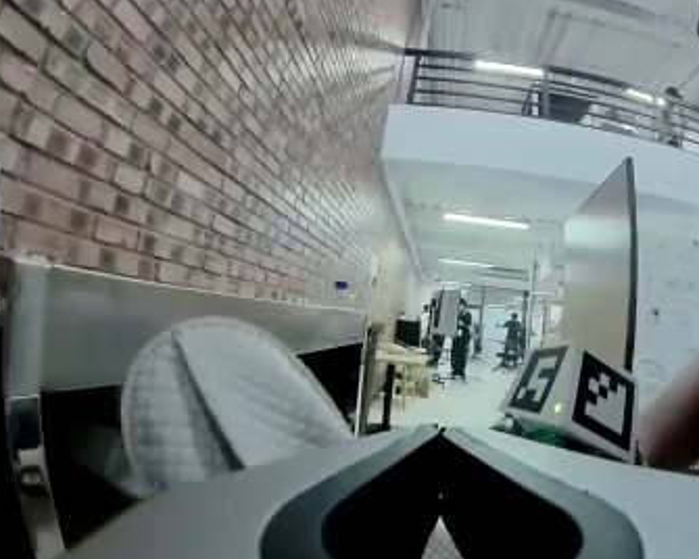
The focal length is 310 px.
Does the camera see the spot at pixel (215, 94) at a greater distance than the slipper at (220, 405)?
yes
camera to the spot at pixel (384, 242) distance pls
3.54 meters from the camera.
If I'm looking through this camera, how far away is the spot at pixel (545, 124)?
2.41 meters from the camera.
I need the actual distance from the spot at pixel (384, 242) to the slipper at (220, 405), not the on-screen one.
I get 3.45 meters.
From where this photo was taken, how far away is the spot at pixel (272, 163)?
I'd say 1.24 meters.
